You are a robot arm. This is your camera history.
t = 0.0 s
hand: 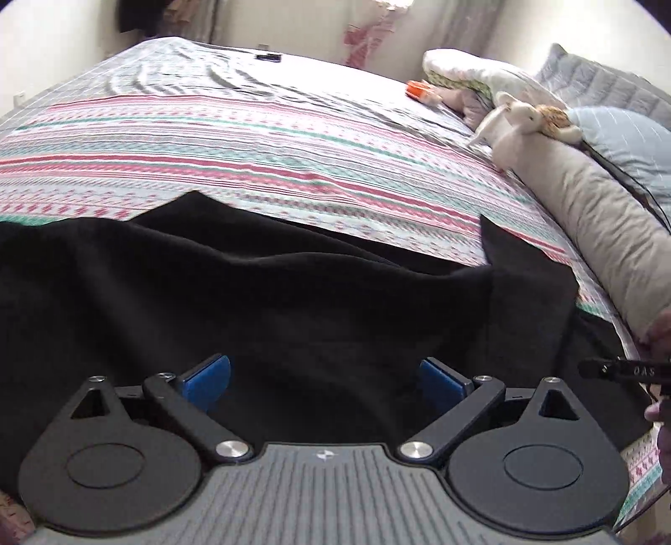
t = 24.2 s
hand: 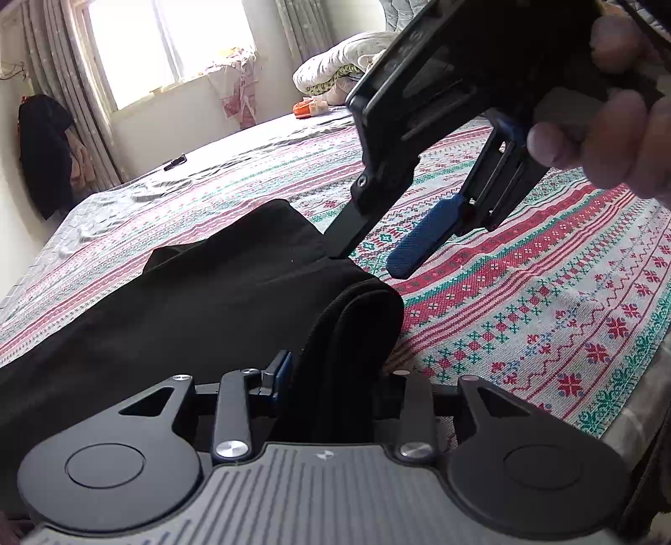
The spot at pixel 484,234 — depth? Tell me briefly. Depth: 24.6 cm.
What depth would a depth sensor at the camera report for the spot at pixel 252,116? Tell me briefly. I'd estimate 209.0 cm.
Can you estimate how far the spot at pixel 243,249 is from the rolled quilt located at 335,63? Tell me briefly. They're about 104.7 cm apart.
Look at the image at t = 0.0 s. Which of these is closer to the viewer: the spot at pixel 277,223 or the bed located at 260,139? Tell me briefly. That's the spot at pixel 277,223.
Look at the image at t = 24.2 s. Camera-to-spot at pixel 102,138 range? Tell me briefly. Somewhere near 171.7 cm.
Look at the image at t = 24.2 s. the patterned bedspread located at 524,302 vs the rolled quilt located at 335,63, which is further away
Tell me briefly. It would be the rolled quilt.
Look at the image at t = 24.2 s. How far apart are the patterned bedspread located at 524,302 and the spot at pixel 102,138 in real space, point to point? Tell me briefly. It's about 265.9 cm.
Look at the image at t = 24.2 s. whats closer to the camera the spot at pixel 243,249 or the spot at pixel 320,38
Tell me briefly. The spot at pixel 243,249 is closer.
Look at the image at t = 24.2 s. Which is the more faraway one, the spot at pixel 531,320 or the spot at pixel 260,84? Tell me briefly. It's the spot at pixel 260,84.
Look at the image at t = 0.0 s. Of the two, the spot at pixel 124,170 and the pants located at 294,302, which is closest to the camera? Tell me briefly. I'd say the pants located at 294,302.
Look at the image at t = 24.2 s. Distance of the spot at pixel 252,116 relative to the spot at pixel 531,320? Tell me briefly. Approximately 244.5 cm.
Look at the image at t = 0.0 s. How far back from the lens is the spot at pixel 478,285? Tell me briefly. The depth is 29.7 cm.
